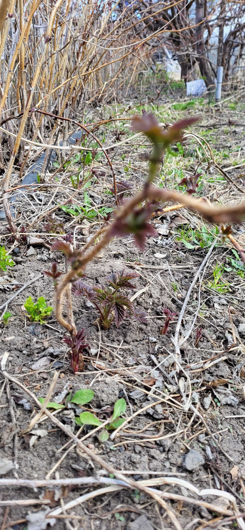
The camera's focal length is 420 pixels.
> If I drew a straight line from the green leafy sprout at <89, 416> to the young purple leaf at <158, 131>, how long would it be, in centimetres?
About 33.5 cm.
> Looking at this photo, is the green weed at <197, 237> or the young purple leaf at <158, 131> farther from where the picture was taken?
The green weed.
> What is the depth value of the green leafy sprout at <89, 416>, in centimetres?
About 47.7 cm.
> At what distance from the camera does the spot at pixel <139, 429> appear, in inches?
About 19.2 in.
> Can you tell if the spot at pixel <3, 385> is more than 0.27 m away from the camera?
Yep.
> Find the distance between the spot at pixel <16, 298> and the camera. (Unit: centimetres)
About 63.6 cm.
